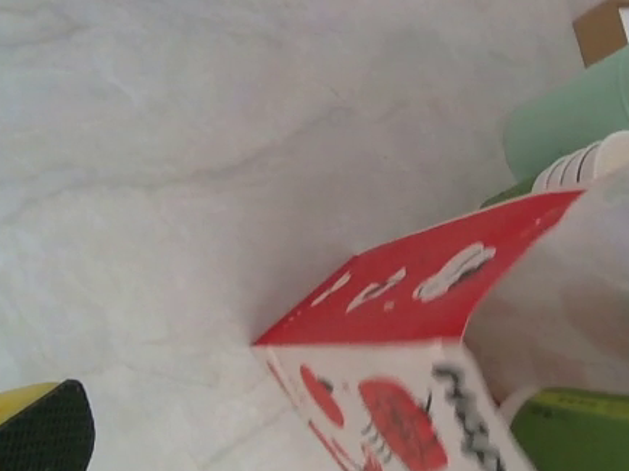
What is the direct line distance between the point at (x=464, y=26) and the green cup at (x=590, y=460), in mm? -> about 427 mm
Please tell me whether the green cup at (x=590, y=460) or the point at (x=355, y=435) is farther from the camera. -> the point at (x=355, y=435)
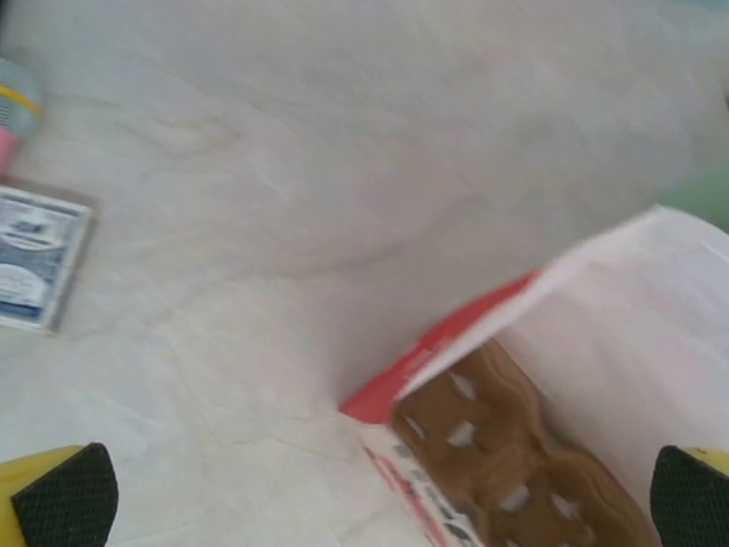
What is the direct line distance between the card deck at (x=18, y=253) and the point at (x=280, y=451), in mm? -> about 221 mm
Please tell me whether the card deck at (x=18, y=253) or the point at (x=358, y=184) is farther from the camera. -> the point at (x=358, y=184)
